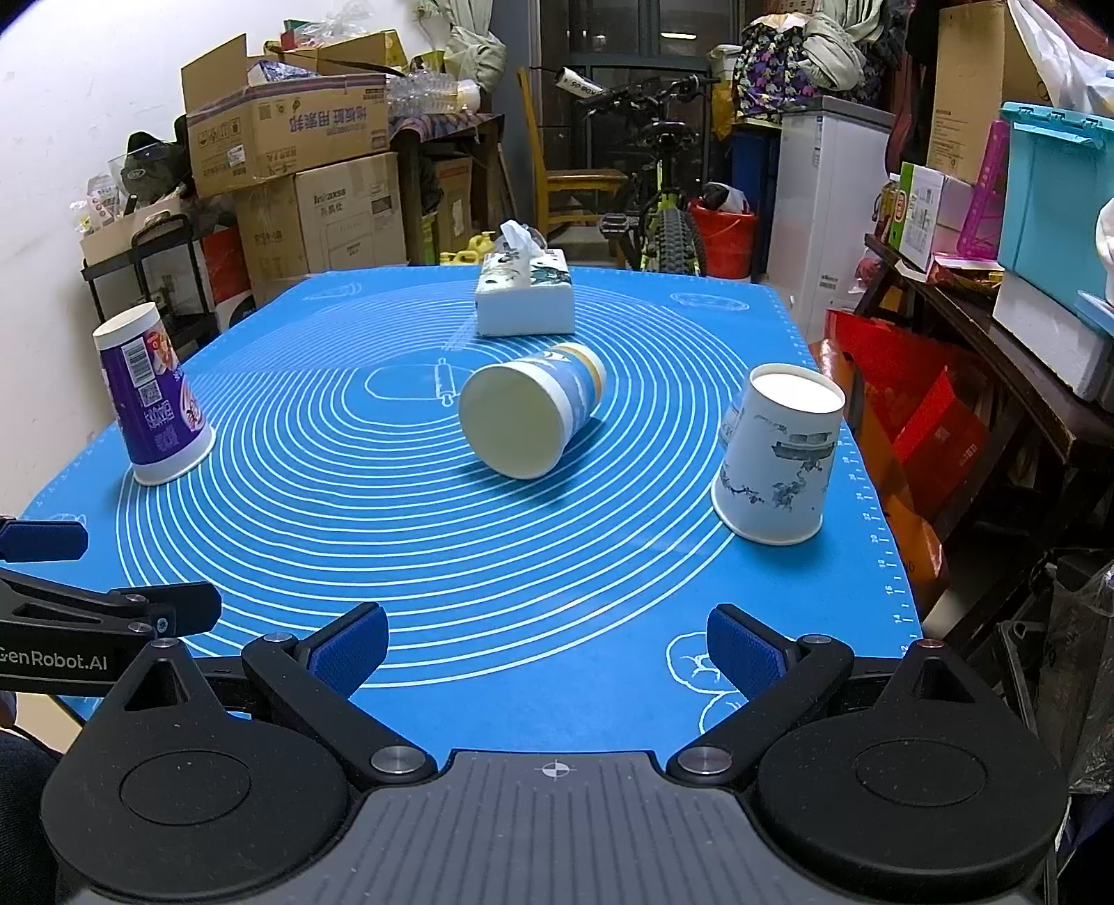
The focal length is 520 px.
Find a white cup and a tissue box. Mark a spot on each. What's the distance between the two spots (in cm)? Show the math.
White cup: pixel (771, 482), depth ≈ 24.6 cm
Tissue box: pixel (523, 296), depth ≈ 45.0 cm
Gap across the image ≈ 21.9 cm
Depth gap = 45.0 − 24.6 = 20.4 cm
Total distance = √(gap across the image² + depth gap²) = √(21.9² + 20.4²) = 29.9 cm
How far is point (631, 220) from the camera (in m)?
1.255
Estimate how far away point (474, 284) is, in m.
0.614
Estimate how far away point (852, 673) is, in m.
0.078
